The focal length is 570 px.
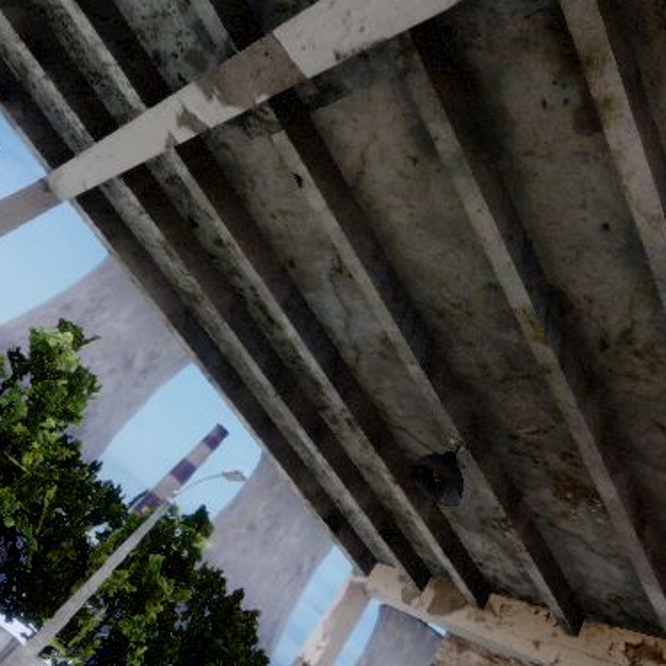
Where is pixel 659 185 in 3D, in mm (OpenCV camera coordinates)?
(1785, -803, 2841)

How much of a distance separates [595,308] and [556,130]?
4.45ft

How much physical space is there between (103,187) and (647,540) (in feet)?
21.2

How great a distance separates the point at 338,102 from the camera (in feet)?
12.9

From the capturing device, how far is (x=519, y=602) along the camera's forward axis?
738 cm

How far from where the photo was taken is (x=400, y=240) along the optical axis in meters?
4.49

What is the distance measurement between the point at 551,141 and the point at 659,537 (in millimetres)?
3957

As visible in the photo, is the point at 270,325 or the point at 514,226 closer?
the point at 514,226

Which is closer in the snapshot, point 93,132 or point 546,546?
point 93,132

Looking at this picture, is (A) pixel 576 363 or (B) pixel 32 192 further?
(B) pixel 32 192

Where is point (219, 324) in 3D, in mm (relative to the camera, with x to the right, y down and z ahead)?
(-1197, -131, 6406)

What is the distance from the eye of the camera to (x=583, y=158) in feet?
10.5

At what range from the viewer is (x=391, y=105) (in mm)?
3708

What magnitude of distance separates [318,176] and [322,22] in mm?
1514

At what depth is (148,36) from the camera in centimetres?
455

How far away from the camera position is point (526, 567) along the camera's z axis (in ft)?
20.4

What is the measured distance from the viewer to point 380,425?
6402 mm

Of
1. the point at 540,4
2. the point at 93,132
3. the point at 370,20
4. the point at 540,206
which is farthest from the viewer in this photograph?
the point at 93,132

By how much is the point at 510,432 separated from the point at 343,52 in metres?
3.83

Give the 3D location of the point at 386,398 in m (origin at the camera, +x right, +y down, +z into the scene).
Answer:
(0.59, 0.67, 6.11)

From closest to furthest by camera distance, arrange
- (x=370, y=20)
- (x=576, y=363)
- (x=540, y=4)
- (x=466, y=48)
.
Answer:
(x=370, y=20) < (x=540, y=4) < (x=466, y=48) < (x=576, y=363)

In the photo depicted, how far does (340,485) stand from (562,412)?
3.74 meters

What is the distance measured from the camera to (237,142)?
4793 millimetres
